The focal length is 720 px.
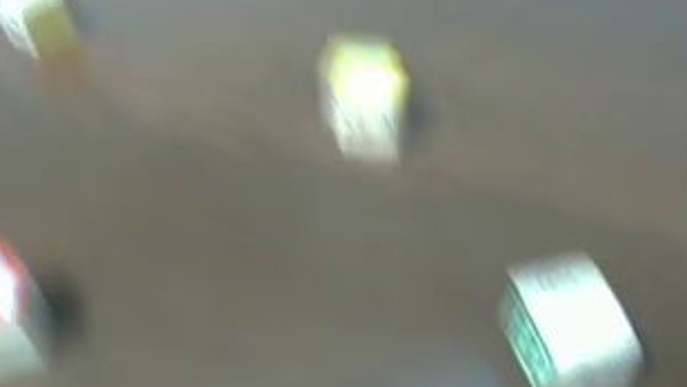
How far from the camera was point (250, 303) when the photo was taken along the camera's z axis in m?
0.290

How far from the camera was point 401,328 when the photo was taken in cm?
27.9

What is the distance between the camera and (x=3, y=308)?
0.254 m

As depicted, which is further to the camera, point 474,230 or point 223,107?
point 223,107

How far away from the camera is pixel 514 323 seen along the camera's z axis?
266mm

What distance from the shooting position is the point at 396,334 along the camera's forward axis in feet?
0.906

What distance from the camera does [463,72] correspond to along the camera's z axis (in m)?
0.400

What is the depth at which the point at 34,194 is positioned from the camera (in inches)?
13.51

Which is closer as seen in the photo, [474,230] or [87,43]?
[474,230]

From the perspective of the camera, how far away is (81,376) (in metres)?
0.267

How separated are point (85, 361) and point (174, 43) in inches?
8.80

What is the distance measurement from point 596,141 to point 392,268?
5.01 inches

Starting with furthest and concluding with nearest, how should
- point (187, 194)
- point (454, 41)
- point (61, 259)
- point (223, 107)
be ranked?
point (454, 41)
point (223, 107)
point (187, 194)
point (61, 259)

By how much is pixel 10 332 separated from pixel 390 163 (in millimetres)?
183

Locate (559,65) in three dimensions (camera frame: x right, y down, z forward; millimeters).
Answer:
(116, -68, 400)

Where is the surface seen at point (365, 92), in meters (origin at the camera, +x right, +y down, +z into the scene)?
(0.010, -0.046, 0.339)

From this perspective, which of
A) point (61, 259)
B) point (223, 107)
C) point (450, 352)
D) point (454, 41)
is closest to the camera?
point (450, 352)

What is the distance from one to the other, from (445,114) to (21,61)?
252mm

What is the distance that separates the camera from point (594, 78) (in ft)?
1.280

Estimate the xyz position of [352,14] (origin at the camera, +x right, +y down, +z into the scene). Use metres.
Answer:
(0.005, -0.107, 0.448)

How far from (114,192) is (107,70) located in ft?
0.352

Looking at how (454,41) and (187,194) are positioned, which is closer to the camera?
(187,194)

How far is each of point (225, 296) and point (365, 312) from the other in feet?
0.191
